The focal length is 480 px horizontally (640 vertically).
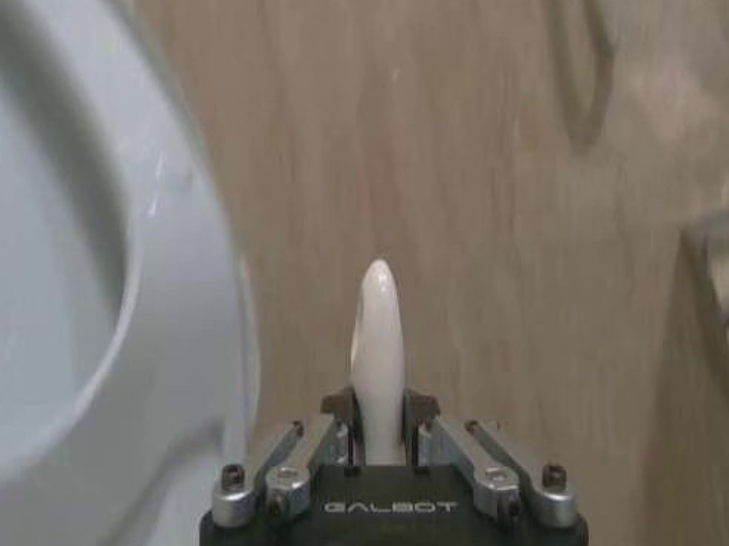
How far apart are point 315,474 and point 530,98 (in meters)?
0.524

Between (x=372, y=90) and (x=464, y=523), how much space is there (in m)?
0.590

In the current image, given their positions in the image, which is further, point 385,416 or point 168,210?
point 168,210

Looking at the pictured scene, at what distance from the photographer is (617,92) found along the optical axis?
530mm

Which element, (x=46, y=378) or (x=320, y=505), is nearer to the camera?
(x=320, y=505)

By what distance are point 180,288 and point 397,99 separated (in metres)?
0.396

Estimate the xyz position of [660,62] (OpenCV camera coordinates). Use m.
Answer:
(0.319, -0.171, 0.512)

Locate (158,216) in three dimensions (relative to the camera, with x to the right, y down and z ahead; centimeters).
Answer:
(-14.8, -3.1, 33.8)

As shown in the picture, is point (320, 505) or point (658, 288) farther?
point (658, 288)

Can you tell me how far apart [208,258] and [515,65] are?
0.410 m

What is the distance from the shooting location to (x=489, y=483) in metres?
0.123

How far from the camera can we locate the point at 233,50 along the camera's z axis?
0.754 meters

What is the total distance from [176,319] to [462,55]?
43.9cm

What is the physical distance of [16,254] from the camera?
0.329 m

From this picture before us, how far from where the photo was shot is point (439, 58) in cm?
61.6

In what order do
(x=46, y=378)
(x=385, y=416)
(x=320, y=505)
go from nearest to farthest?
(x=320, y=505), (x=385, y=416), (x=46, y=378)

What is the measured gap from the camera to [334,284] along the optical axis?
2.293ft

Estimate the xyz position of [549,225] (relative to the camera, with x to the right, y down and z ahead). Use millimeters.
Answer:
(219, -43, 569)

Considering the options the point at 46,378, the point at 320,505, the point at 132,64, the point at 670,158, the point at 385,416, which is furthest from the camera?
the point at 670,158

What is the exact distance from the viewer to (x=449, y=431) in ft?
0.504

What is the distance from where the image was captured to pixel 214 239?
377 millimetres

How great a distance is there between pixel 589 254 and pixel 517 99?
163mm

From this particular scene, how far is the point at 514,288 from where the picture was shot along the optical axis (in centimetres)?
59.1
